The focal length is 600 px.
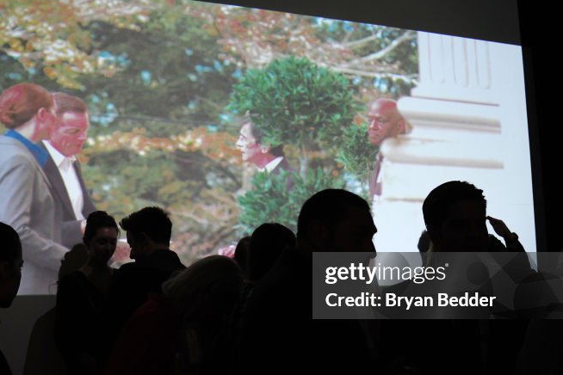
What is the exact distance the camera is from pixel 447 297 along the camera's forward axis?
5.77 ft

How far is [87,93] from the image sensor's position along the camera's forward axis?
14.1 ft

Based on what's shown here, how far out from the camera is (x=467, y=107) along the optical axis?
539 centimetres

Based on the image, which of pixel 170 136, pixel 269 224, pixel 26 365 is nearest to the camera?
pixel 269 224

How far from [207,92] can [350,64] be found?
1294 mm

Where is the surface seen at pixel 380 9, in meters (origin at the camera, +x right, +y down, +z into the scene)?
(0.81, -1.46, 5.03)

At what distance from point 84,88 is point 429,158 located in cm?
285

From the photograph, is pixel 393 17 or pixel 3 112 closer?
pixel 3 112

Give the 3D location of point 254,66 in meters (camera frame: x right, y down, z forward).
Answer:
(-0.22, -0.98, 4.91)

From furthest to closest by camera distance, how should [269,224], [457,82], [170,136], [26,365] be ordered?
[457,82], [170,136], [26,365], [269,224]

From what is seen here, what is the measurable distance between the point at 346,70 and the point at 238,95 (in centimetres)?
99

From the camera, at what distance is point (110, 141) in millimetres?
4379

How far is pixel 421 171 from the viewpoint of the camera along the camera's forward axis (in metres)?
5.11

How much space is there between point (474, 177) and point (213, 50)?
244 centimetres

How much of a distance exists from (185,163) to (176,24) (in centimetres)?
109

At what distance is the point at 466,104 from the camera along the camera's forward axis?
538cm

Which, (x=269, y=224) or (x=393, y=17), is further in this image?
(x=393, y=17)

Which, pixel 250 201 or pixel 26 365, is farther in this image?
pixel 250 201

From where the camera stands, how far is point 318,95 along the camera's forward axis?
16.7ft

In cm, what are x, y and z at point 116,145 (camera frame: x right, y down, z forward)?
(-123, -31, 440)

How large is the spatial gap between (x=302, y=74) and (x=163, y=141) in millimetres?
1325

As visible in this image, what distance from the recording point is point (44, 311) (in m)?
3.82

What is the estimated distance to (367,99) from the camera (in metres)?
5.20
